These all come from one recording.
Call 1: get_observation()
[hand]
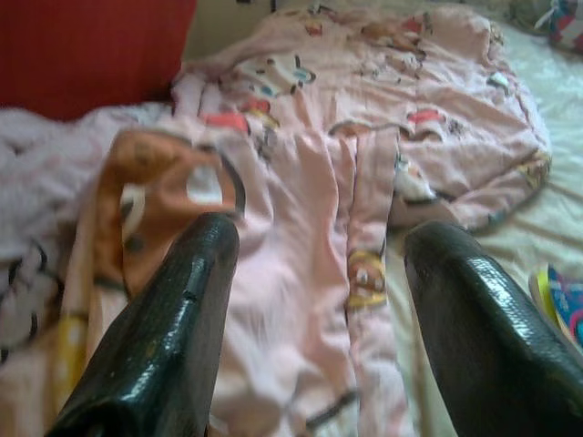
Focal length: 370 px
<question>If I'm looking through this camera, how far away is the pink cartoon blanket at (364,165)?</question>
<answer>407 millimeters.</answer>
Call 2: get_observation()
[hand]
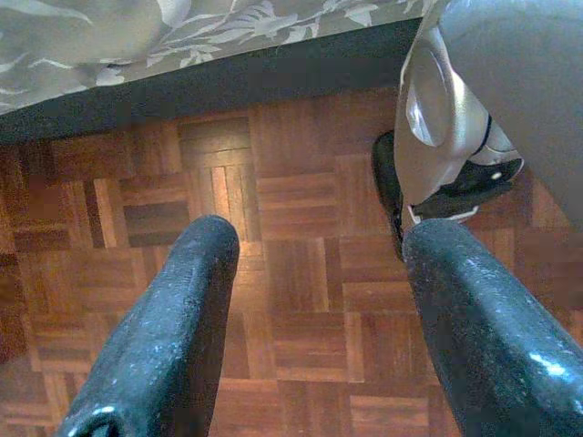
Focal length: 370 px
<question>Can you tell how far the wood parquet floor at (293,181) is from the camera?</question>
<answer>642 millimeters.</answer>
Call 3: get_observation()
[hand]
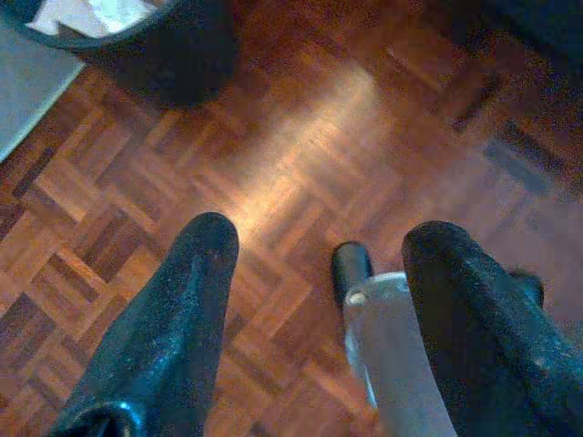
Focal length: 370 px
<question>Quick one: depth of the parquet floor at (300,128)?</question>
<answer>654 millimeters.</answer>
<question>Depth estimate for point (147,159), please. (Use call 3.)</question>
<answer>675 millimeters.</answer>
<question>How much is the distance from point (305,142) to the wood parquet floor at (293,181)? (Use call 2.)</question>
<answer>71 millimeters.</answer>
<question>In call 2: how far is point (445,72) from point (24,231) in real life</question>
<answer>856 millimeters.</answer>
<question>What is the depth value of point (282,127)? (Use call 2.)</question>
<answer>630 millimeters.</answer>
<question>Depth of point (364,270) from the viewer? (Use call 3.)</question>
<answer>600 millimeters.</answer>
